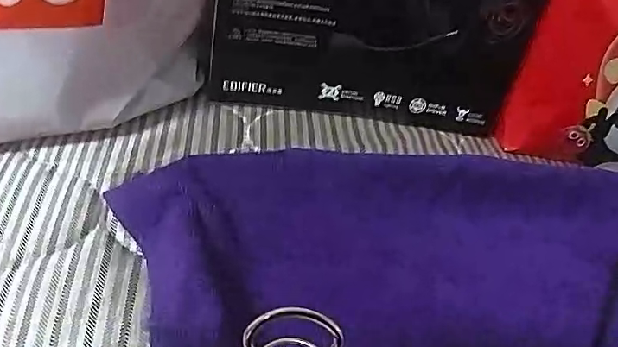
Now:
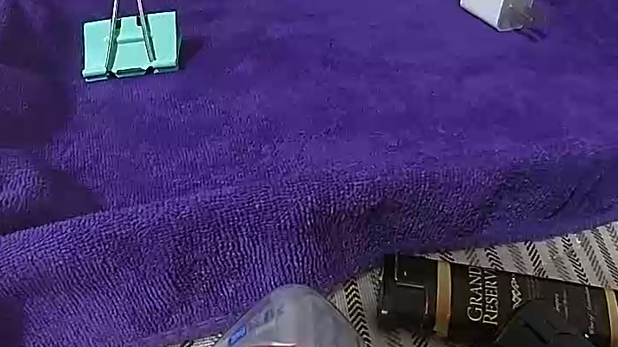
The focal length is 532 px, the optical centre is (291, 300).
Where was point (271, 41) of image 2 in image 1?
[442, 310]
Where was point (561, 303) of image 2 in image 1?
out of view
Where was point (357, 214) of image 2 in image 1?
out of view
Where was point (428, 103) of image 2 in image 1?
out of view
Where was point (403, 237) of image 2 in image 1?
out of view
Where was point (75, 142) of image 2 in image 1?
out of view
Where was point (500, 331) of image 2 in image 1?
out of view
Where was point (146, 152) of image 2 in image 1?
out of view
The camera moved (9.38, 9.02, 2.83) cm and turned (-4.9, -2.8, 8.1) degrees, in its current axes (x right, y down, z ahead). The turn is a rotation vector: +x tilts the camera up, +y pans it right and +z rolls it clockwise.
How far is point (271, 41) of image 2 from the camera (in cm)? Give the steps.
In image 1: (442, 310)
Lens distortion: too large to triangulate
Estimated depth ≈ 22.1 cm
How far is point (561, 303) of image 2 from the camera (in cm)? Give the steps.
In image 1: out of view, so can't triangulate
Estimated depth ≈ 14.0 cm
